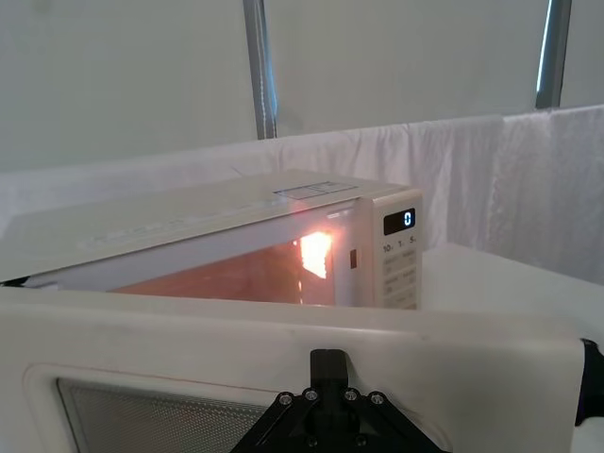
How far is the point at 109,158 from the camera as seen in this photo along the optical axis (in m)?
0.823

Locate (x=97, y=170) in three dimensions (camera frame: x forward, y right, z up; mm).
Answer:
(585, -326, 90)

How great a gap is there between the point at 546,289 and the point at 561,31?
134.7 centimetres

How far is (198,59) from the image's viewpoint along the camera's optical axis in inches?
34.31

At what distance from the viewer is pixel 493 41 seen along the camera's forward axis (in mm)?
1353

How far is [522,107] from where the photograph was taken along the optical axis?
5.055 ft

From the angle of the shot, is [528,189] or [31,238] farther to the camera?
[528,189]

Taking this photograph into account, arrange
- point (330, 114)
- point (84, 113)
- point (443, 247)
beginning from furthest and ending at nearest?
1. point (330, 114)
2. point (443, 247)
3. point (84, 113)

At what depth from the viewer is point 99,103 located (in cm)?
79.2

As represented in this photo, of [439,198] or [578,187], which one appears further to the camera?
[578,187]

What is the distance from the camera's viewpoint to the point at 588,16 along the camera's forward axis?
1527 mm

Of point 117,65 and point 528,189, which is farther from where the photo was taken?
point 528,189

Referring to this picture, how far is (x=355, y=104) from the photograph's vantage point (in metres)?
1.120

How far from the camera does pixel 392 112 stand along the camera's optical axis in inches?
47.14

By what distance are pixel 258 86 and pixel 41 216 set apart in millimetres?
642

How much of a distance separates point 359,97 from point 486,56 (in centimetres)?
60.3

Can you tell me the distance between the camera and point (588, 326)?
56.2 cm

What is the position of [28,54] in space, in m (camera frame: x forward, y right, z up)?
(0.714, -0.531, 0.333)

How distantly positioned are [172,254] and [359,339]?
19.2cm

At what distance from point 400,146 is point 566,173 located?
0.812 meters

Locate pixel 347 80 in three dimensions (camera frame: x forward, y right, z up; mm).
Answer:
(1086, 126, 427)

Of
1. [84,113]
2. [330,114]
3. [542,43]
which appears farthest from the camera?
[542,43]

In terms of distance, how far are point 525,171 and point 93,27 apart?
1.230m
